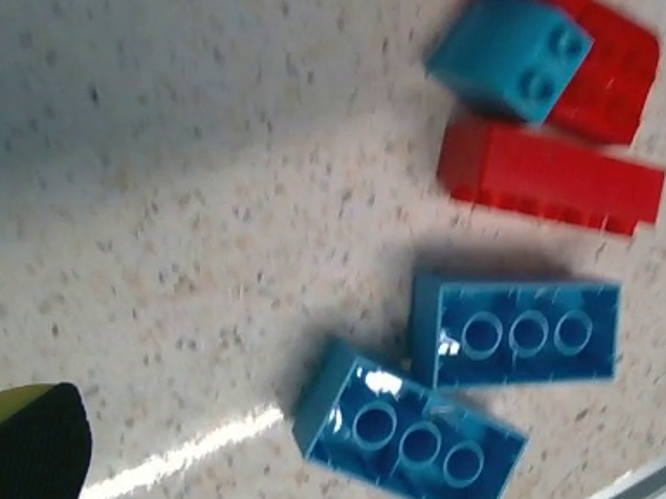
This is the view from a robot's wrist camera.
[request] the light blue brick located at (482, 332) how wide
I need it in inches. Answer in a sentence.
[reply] Side to side, the width of the light blue brick located at (482, 332) is about 1.2 in.
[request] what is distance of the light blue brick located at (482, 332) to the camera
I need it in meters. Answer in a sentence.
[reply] The light blue brick located at (482, 332) is at a depth of 0.204 m.
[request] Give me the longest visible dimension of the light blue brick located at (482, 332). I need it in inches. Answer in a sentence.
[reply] The actual length of the light blue brick located at (482, 332) is close to 2.6 in.
